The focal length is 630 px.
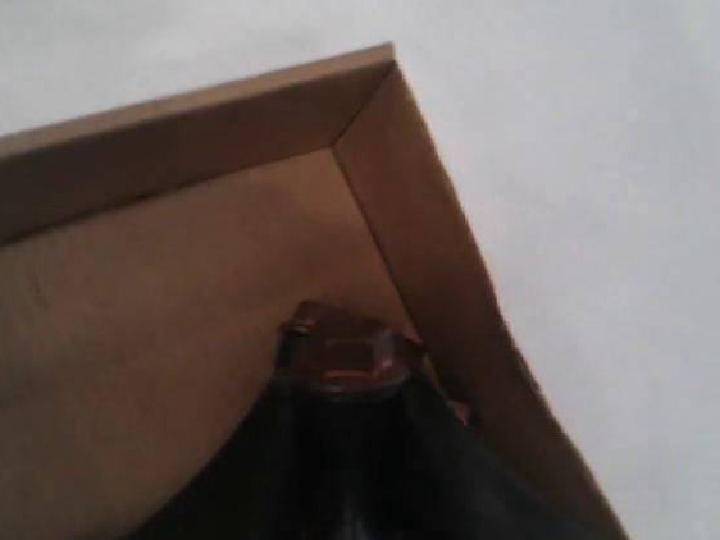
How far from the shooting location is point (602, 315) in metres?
0.21

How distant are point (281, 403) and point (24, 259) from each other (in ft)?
0.27

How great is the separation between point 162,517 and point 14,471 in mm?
83

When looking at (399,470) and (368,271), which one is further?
(368,271)

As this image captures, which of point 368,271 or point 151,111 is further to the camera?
point 368,271

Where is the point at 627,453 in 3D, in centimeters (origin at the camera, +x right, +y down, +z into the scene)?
(8.4, 5.8, 20.5)

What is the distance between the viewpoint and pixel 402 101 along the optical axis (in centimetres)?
14.9

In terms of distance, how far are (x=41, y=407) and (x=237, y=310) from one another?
0.05 metres

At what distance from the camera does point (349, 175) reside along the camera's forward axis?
0.603ft

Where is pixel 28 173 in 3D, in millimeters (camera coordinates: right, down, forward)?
(-61, -18, 116)

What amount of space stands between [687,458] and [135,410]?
0.577 feet

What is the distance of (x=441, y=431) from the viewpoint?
0.311ft

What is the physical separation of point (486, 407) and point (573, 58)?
0.14 metres

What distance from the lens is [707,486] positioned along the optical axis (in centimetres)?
21.5

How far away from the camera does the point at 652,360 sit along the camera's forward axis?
8.58 inches

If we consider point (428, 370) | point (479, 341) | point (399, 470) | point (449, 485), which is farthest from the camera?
point (428, 370)

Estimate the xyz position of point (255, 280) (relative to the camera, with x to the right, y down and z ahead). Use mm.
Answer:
(-28, 3, 167)

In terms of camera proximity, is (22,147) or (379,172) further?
(379,172)

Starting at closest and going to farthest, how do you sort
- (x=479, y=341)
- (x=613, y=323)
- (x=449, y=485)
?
(x=449, y=485), (x=479, y=341), (x=613, y=323)

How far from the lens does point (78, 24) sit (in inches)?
6.49

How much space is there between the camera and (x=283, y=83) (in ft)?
0.43

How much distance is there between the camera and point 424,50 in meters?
0.21

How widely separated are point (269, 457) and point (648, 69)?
0.23 m
